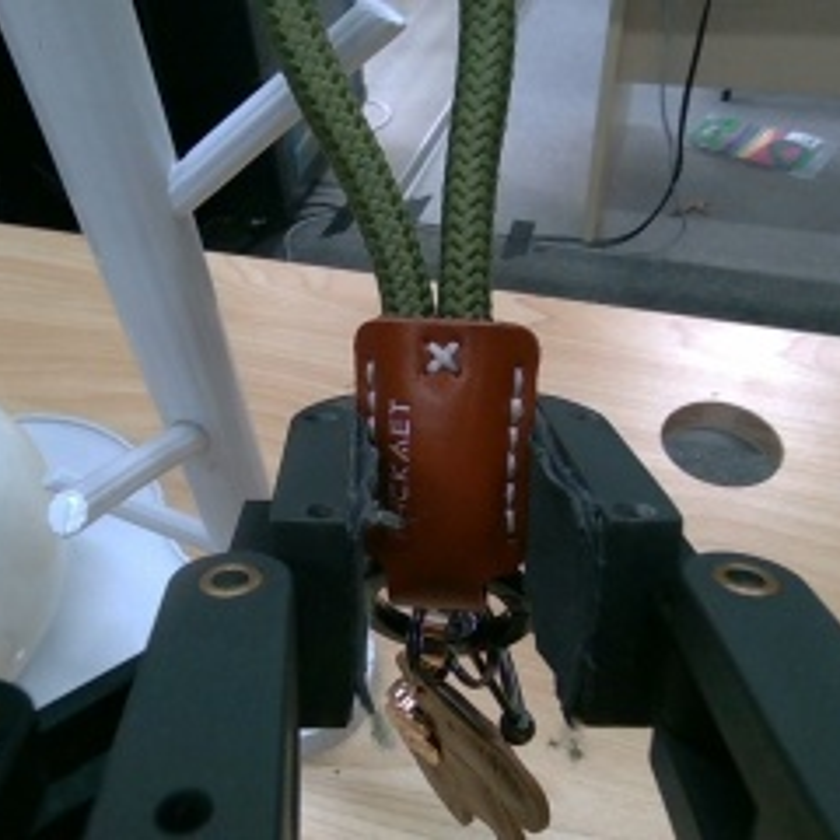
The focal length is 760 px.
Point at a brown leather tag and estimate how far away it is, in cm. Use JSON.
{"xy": [446, 372], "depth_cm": 8.3}
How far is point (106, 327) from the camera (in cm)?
42.4
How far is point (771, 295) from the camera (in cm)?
143.2
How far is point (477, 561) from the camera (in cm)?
8.7
